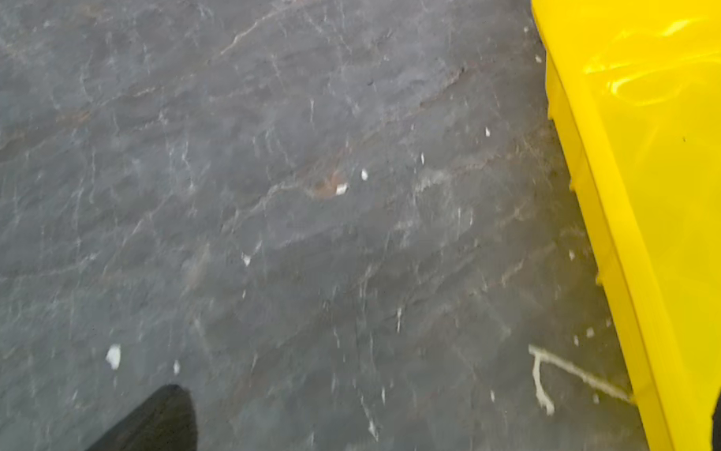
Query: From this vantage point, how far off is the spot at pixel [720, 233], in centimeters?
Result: 23.4 centimeters.
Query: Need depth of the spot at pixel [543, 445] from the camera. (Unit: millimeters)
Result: 228 millimeters.
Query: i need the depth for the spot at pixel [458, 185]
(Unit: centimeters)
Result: 28.5 centimeters.
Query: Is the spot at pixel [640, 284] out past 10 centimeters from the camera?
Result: Yes.
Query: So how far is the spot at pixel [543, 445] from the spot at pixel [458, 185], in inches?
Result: 4.8 inches.
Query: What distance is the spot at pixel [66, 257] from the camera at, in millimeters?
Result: 335 millimeters.
